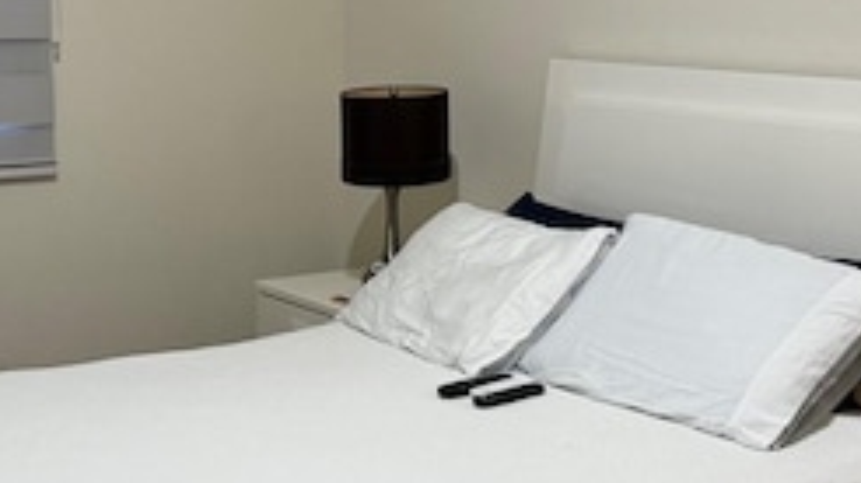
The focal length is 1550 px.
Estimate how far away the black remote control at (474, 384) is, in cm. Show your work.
Edge pixels: (436, 393), (513, 376)
True size parallel to the image plane ≈ 14.5 cm
Size in pixels = √((513 - 436)² + (393 - 376)²) = 79 px
Distance = focal length × true size / size in pixels = 1550 × 14.5 / 79 = 284.5 cm
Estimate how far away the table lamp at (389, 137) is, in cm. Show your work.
Edge pixels: (340, 137), (450, 137)
True size parallel to the image plane ≈ 27.0 cm
Size in pixels = 450 - 340 = 110 px
Distance = focal length × true size / size in pixels = 1550 × 27.0 / 110 = 380.5 cm
